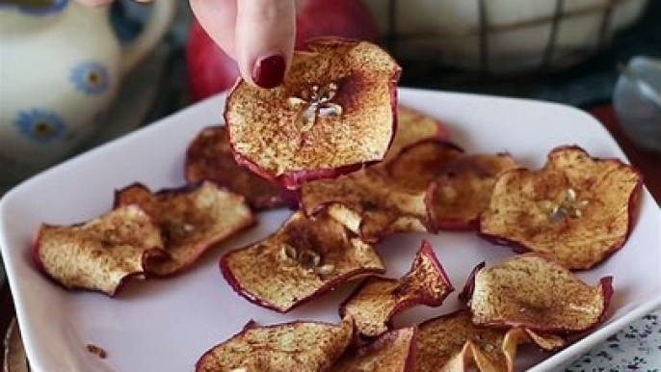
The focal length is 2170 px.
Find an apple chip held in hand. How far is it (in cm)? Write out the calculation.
Location: (317, 114)
Endpoints: (234, 154), (400, 69)
Span in the image = sqrt((400 - 234)^2 + (154 - 69)^2) = 186 px
Real span: about 6.1 cm
Distance = focal length * real span / span in the image = 2170 * 6.1 / 186 = 71.2 cm
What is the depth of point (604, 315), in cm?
70.2
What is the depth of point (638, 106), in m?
0.844
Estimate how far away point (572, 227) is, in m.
0.742
